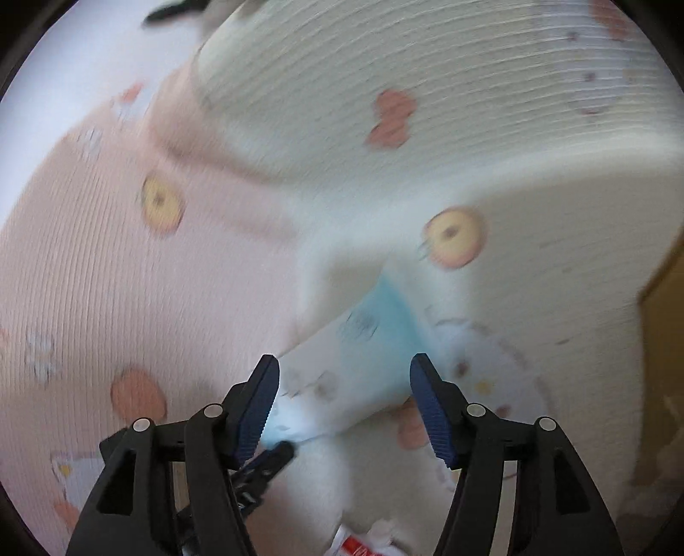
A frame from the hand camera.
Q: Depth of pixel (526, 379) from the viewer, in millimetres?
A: 149 millimetres
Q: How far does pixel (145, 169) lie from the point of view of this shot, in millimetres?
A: 208 millimetres
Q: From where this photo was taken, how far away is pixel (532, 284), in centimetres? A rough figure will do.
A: 17 centimetres
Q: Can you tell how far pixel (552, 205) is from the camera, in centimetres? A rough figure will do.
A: 17 centimetres
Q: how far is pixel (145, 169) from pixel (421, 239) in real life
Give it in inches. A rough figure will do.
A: 12 inches
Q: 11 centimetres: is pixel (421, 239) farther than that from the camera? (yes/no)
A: Yes
